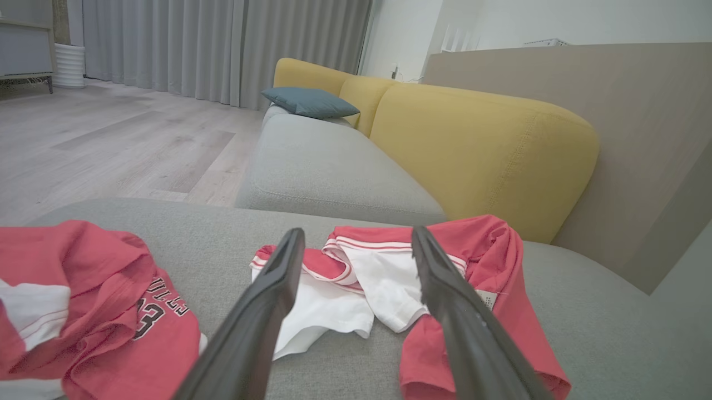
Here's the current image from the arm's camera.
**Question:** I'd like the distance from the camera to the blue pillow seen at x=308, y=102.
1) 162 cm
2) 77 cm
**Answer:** 1

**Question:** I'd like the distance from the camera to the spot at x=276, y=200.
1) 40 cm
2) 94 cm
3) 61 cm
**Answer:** 3

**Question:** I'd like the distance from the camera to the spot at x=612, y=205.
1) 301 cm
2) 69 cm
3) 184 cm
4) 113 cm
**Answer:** 2

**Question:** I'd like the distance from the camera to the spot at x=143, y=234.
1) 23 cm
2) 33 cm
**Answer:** 2

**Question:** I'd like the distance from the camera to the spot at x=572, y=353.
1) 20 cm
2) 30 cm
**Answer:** 2

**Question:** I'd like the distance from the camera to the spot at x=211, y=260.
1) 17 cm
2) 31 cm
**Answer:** 2

